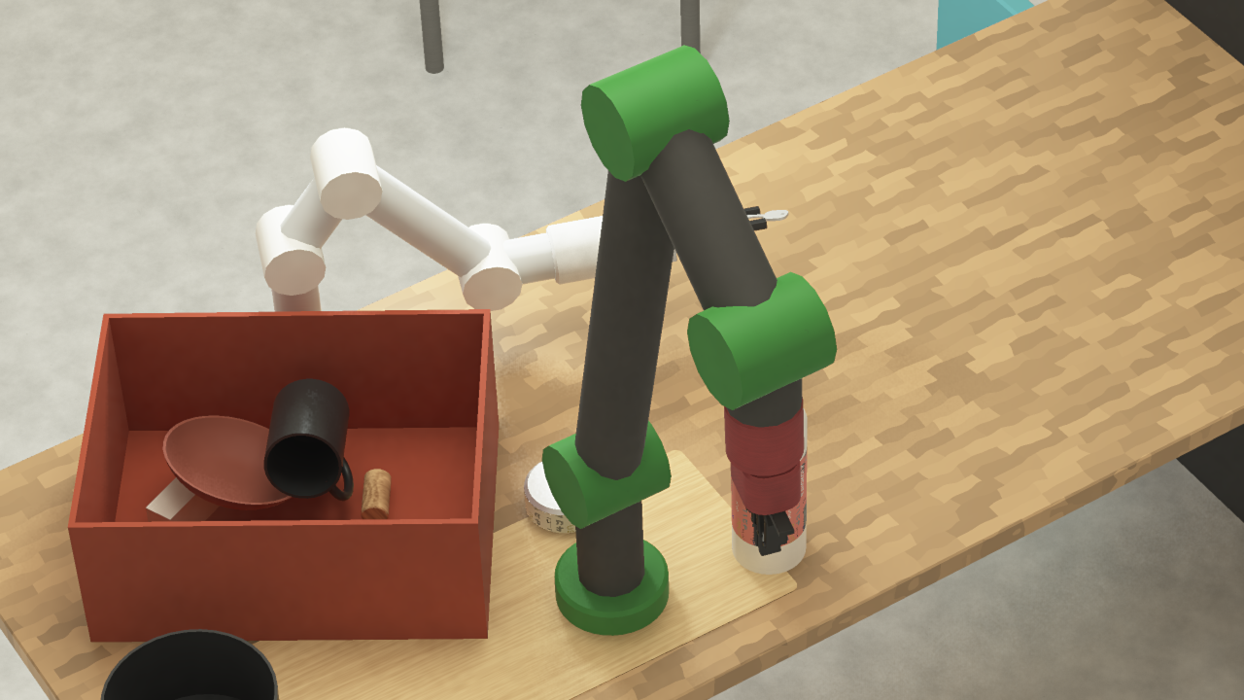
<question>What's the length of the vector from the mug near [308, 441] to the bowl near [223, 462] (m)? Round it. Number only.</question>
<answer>0.1</answer>
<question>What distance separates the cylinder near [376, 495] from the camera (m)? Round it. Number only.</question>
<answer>3.7</answer>
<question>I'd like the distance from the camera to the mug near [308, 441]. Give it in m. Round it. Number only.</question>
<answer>3.8</answer>
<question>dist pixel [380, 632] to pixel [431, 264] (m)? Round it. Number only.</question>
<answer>1.5</answer>
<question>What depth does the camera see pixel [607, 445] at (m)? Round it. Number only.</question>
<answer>3.4</answer>
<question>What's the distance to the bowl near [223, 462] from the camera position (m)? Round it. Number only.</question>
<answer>3.7</answer>
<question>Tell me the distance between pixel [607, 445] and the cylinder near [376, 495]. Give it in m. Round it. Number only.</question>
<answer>0.4</answer>
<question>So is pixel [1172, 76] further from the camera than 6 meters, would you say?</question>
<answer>no</answer>
